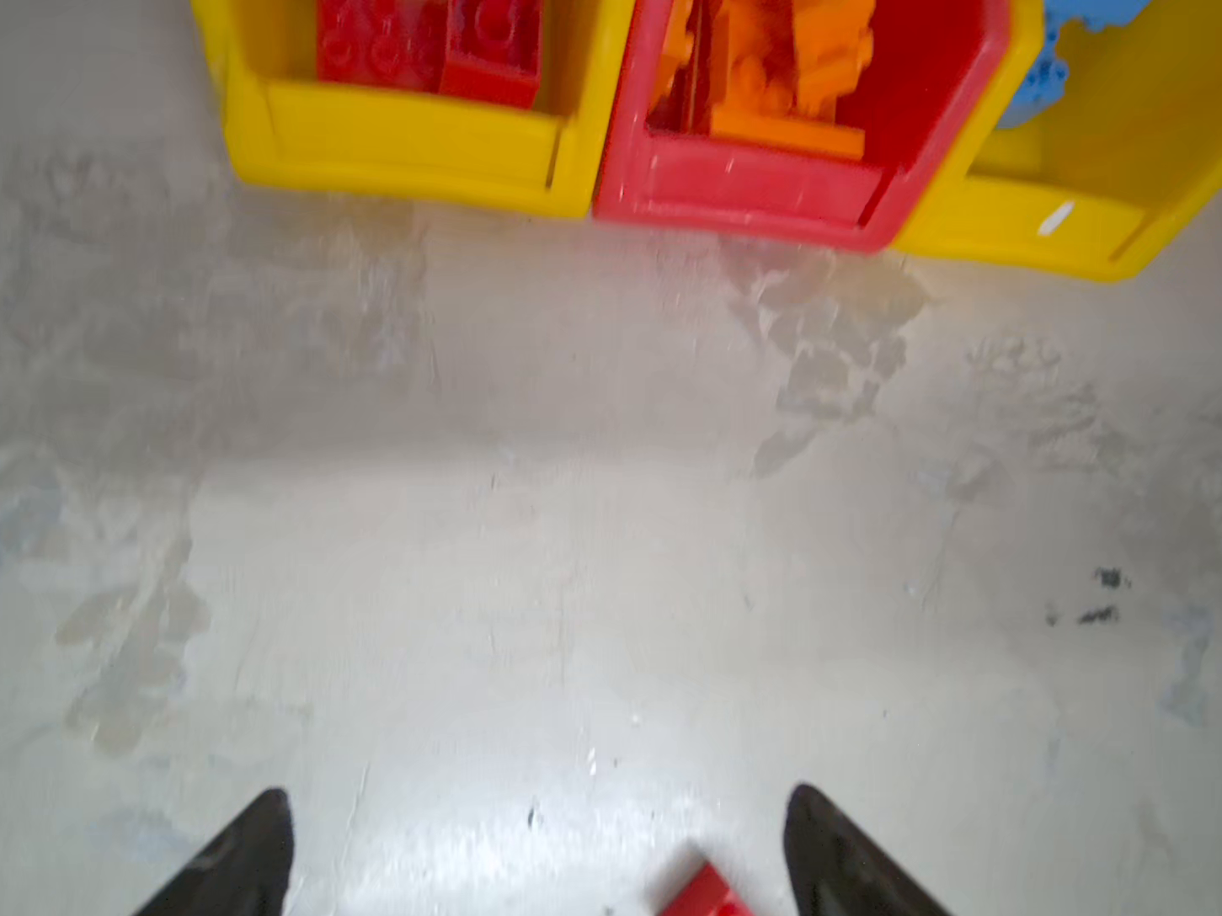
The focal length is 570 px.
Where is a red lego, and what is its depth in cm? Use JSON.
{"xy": [493, 33], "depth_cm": 18.9}
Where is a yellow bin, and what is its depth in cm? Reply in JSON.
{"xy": [312, 135], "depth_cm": 18.0}
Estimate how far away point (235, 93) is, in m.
0.17
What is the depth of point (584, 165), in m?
0.19
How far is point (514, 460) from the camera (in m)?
0.23
